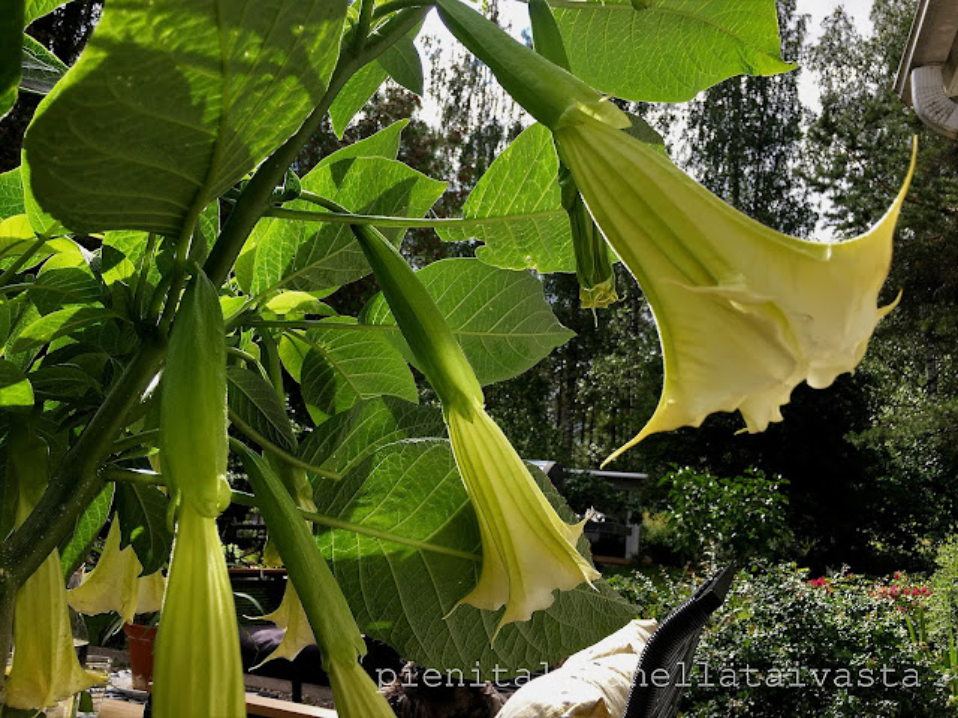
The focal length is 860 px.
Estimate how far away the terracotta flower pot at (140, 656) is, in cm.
235.0
